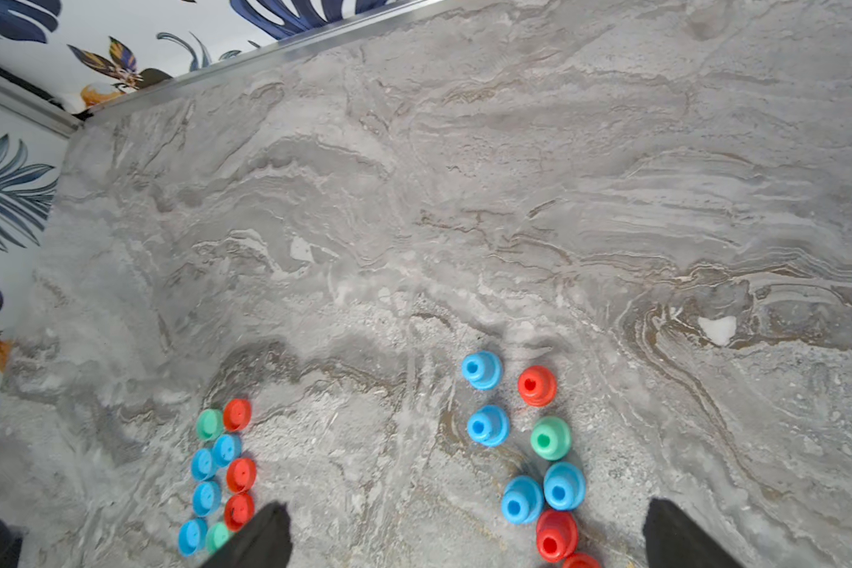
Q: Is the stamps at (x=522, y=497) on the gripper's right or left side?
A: right
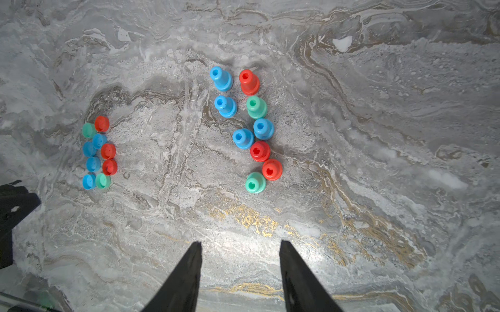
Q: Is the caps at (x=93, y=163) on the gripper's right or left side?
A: left
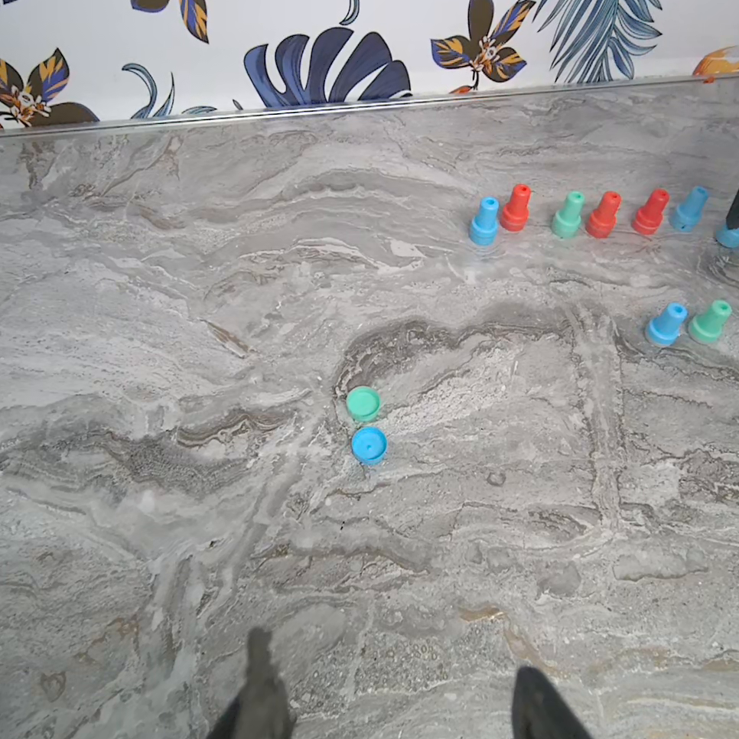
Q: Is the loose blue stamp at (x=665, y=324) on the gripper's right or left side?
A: right
